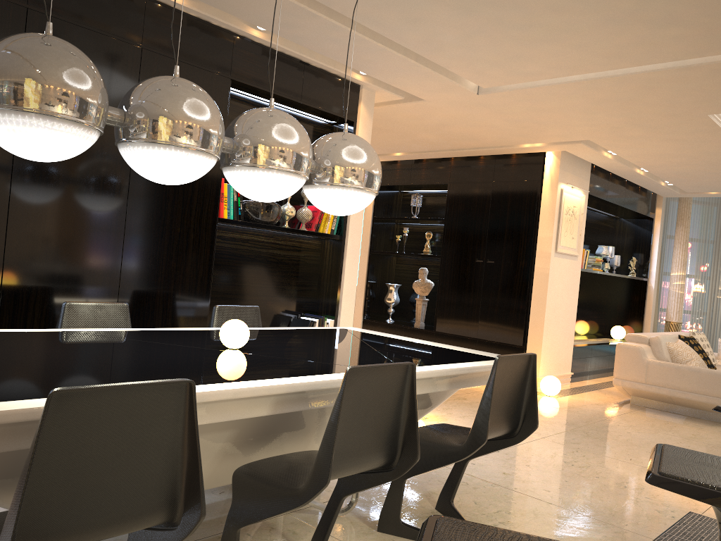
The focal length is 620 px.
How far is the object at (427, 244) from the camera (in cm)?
833.5
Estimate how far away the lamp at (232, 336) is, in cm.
264.3
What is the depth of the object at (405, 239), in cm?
859.6
